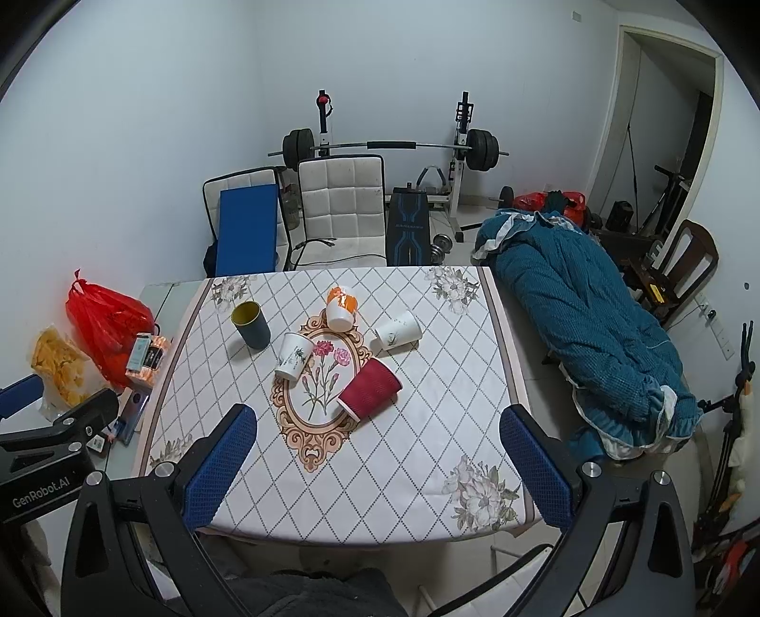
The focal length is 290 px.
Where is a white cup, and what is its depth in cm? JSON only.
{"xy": [297, 348], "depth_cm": 59.3}
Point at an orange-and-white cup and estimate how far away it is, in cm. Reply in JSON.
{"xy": [341, 301], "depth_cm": 66.2}
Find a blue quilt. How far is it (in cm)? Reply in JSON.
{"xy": [621, 363], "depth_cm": 89.3}
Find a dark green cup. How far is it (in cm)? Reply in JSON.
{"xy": [249, 320], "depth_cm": 63.3}
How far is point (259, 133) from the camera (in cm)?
167.0
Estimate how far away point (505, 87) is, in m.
1.538
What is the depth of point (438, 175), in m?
2.184
